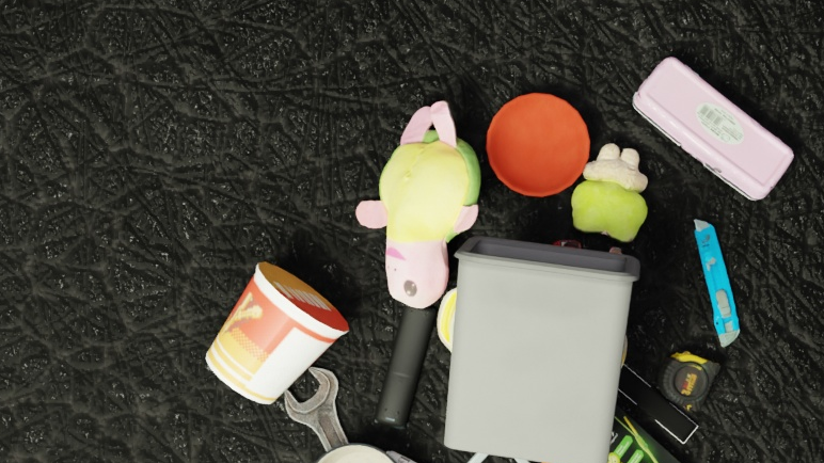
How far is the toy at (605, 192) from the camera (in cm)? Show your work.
Endpoints: (611, 142), (611, 238)
Physical size ≈ 11.4 cm
Apparent size = 238 - 142 = 96 px
Focal length ≈ 980 px
Depth = focal length × physical size / apparent size = 980 × 11.4 / 96 = 116.4 cm
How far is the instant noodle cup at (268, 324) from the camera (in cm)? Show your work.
Endpoints: (309, 285), (238, 393)
Physical size ≈ 14.8 cm
Apparent size = √((309 - 238)² + (393 - 285)²) = 129 px
Depth = focal length × physical size / apparent size = 980 × 14.8 / 129 = 112.4 cm
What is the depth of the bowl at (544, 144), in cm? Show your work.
Endpoints: (485, 144), (590, 144)
Physical size ≈ 12.5 cm
Apparent size = 590 - 485 = 105 px
Depth = focal length × physical size / apparent size = 980 × 12.5 / 105 = 116.7 cm
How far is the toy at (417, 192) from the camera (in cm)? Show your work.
Endpoints: (445, 101), (419, 308)
Physical size ≈ 24.2 cm
Apparent size = √((445 - 419)² + (308 - 101)²) = 209 px
Depth = focal length × physical size / apparent size = 980 × 24.2 / 209 = 113.5 cm
